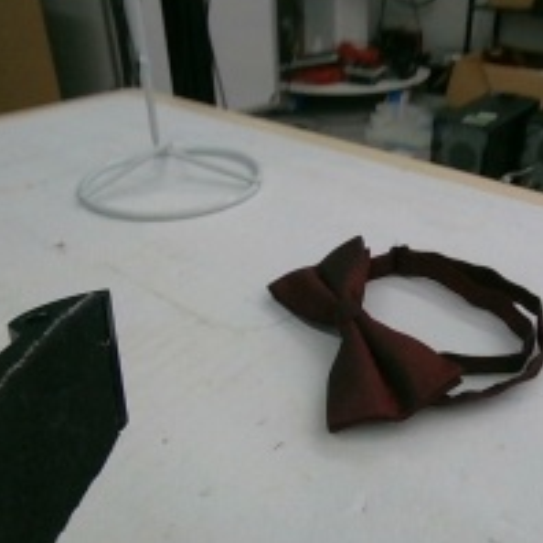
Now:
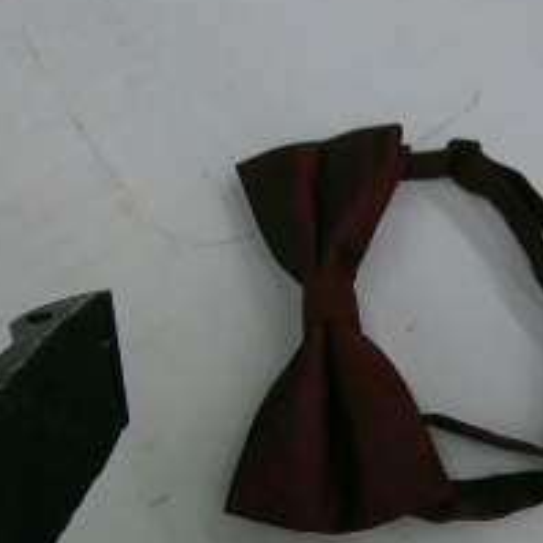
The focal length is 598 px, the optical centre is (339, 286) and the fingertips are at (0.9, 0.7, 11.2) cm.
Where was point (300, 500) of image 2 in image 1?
[375, 400]
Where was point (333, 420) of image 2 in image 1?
[378, 361]
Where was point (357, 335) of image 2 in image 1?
[376, 322]
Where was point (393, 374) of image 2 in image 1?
[405, 333]
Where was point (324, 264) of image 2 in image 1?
[343, 297]
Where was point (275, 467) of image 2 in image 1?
[353, 389]
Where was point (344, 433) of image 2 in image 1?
[388, 362]
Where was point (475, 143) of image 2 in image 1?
[404, 246]
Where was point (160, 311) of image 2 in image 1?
[242, 361]
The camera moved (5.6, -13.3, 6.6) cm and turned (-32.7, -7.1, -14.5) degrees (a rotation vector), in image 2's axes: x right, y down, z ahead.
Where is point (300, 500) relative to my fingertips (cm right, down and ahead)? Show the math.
Same point in image 1: (375, 400)
Lens distortion: small
Without the rotation = (375, 400) rotated by (32.7, 7.1, 14.5) degrees = (470, 65)
Parallax in y = 65 - 500 = -435 px
Pixels from centre = 65 - 286 = -221 px
Depth = (focal length * move down - pixels from centre * move ahead) / parallax = (598 * (-13.3) - (-221) * 6.6) / (-435) = (-7953.4 - (-1458.6)) / (-435) = -6494.8 / (-435) = 14.9 cm
Right of the camera = (x - centre x) * depth / focal length = (300 - 339) * 14.9 / 598 = -1.0 cm
Down from the camera = (y - centre y) * depth / focal length = (500 - 286) * 14.9 / 598 = 5.3 cm
Offset = (right, down, depth) - fingertips = (-1.0, 5.3, 14.9) - (0.9, 0.7, 11.2) = (-1.9, 4.6, 3.7) cm
Between the fingers? no
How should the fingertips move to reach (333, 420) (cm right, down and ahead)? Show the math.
Same point in image 1: (378, 361)
Lens distortion: small
Without the rotation = (378, 361) rotated by (32.7, 7.1, 14.5) degrees = (487, 22)
Parallax in y = 22 - 420 = -398 px
Pixels from centre = 22 - 286 = -264 px
Depth = (focal length * move down - pixels from centre * move ahead) / parallax = (598 * (-13.3) - (-264) * 6.6) / (-398) = (-7953.4 - (-1742.4)) / (-398) = -6211 / (-398) = 15.6 cm
Right of the camera = (x - centre x) * depth / focal length = (333 - 339) * 15.6 / 598 = -0.2 cm
Down from the camera = (y - centre y) * depth / focal length = (420 - 286) * 15.6 / 598 = 3.5 cm
Offset = (right, down, depth) - fingertips = (-0.2, 3.5, 15.6) - (0.9, 0.7, 11.2) = (-1.1, 2.8, 4.4) cm
Between the fingers? no
